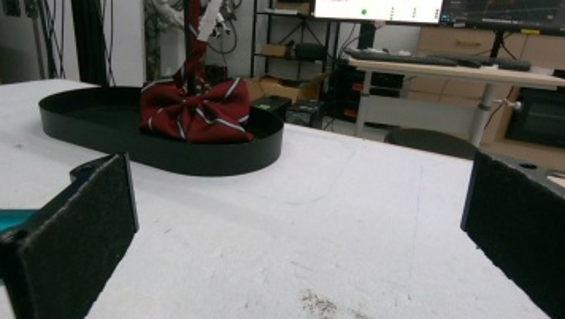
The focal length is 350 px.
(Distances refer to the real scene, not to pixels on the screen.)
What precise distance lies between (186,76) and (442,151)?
0.994 metres

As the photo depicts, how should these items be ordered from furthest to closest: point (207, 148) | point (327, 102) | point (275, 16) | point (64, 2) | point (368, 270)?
point (275, 16) → point (327, 102) → point (64, 2) → point (207, 148) → point (368, 270)

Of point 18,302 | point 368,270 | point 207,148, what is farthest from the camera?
point 207,148

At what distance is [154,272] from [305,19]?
11.535 feet

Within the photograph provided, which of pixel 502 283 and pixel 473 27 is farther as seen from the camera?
pixel 473 27

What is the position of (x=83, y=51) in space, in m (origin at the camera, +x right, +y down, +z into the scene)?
(-0.811, -0.440, 1.341)

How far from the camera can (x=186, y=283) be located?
18.3 cm

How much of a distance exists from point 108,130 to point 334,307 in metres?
0.255

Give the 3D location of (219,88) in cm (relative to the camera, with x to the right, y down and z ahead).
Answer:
(-7.2, -8.2, 38.8)

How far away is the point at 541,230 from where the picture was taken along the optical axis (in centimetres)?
7.3

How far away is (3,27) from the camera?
1999mm

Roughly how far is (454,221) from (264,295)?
0.559 ft

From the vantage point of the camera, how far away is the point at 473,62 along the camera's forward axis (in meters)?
1.539

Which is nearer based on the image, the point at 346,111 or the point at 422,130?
the point at 422,130

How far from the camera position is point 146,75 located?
9.806 ft

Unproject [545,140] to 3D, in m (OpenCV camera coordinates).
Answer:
(1.724, -0.127, 2.362)

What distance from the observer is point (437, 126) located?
1.949m

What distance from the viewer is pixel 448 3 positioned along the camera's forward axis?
1678mm

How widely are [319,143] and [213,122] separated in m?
0.128

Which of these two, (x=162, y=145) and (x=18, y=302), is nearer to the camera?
(x=18, y=302)

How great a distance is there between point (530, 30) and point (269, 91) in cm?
174.8

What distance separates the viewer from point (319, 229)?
245 mm

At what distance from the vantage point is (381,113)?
196.5cm
